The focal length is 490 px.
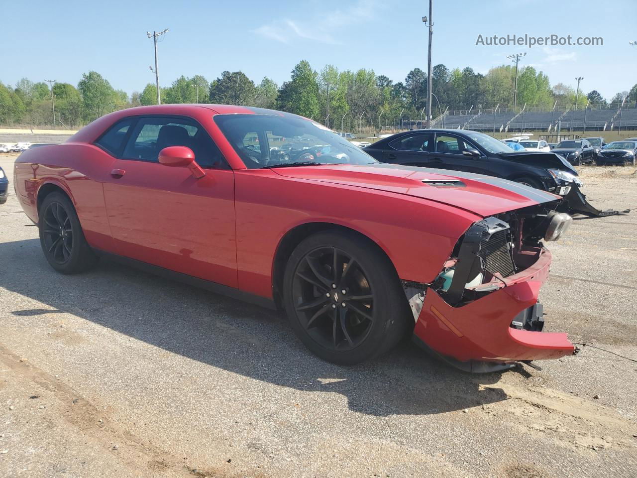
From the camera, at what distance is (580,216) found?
8695mm

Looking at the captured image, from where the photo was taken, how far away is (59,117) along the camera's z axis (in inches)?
3123

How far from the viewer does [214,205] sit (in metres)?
3.24

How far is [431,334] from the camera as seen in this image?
2.52 m

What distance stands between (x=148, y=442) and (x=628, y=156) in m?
28.6

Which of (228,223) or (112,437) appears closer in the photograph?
(112,437)

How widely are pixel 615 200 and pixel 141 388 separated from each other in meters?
12.0

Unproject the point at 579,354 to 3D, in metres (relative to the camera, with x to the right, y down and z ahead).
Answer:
(1.66, 0.74, 3.10)

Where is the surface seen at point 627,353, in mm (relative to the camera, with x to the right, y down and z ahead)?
(1973, 732, 3105)

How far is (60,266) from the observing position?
4.62m

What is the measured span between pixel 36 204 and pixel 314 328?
349 cm

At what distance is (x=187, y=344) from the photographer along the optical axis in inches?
125

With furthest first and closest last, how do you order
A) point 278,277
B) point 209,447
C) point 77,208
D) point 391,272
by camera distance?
point 77,208 > point 278,277 > point 391,272 > point 209,447

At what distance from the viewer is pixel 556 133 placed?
2093 inches

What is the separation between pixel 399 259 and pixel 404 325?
1.29 ft

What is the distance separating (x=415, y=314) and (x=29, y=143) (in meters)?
44.5

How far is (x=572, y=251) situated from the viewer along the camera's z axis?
5.97 meters

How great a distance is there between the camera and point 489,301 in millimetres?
2328

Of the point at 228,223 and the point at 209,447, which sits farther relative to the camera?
the point at 228,223

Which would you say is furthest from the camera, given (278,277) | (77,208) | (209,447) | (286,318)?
(77,208)

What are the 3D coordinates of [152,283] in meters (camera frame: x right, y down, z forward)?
(-1.52, 0.40, 4.47)

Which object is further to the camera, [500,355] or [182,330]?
[182,330]

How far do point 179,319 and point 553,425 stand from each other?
8.26 feet
